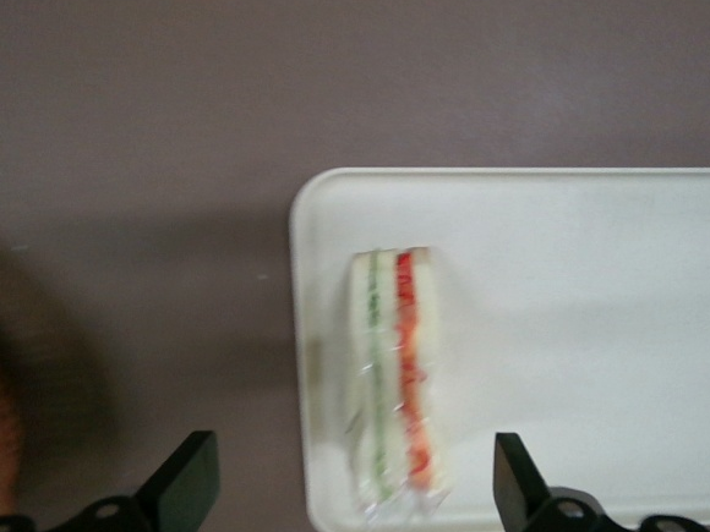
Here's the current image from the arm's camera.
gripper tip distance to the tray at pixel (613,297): 9.2 inches
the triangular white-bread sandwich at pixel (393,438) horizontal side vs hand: Right
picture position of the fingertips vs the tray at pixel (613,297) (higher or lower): Lower
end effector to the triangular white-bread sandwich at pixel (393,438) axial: 5.6 inches
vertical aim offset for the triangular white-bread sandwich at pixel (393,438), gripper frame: Down: 2.9 inches
